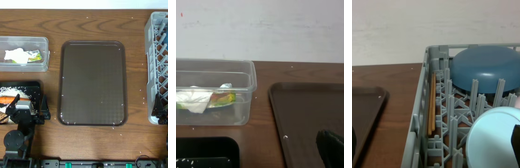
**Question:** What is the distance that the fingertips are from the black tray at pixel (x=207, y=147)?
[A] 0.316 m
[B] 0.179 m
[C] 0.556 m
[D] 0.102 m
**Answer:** B

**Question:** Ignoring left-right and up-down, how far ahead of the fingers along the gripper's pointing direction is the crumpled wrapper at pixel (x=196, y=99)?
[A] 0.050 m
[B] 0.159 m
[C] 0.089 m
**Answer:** B

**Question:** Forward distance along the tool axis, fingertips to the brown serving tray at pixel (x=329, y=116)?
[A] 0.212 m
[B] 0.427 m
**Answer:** A

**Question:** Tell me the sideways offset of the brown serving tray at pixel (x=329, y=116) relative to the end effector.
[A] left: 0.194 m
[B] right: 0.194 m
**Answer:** B

